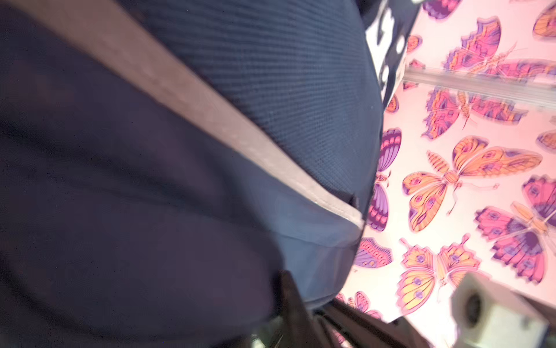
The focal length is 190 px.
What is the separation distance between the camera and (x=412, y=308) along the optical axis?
0.562m

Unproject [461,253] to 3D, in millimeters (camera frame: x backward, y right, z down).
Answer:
(-532, 533, 213)

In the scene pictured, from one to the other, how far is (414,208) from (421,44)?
449 millimetres

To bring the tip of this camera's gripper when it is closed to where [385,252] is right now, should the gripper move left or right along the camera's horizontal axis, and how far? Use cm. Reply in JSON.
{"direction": "right", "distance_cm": 37.8}

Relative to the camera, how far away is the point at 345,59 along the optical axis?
0.086 m

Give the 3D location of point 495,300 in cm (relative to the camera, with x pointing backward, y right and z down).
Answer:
(-10.4, 12.1, 6.5)

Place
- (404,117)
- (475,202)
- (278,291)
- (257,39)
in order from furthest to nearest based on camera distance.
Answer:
(404,117), (475,202), (278,291), (257,39)

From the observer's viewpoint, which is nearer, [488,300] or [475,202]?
[488,300]

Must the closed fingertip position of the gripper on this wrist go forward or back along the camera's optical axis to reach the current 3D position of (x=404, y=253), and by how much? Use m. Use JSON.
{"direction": "forward", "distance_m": 0.501}

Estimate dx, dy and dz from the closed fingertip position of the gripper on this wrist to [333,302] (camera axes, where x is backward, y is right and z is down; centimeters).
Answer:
(-6.2, 5.4, 4.8)

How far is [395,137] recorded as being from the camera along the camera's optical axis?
0.668 meters

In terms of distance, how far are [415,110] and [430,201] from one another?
0.934 feet

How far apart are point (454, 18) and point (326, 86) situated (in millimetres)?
636

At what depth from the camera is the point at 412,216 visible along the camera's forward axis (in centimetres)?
60.2

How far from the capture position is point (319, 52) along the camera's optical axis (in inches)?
2.81

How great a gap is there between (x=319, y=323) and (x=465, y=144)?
70.8cm

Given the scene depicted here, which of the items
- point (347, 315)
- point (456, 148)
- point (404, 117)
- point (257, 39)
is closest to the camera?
point (257, 39)

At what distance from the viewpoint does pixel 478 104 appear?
574 millimetres

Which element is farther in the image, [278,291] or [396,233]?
[396,233]

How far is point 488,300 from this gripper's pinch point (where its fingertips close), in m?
0.123

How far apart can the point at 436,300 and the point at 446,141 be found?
1.406ft

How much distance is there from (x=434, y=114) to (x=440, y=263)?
422 mm

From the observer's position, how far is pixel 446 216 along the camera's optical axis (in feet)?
1.844

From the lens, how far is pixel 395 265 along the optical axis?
0.601m

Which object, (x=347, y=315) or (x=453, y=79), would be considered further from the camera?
(x=453, y=79)

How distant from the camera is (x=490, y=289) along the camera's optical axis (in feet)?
0.363

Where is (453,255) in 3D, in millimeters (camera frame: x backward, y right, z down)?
(-540, 517, 221)
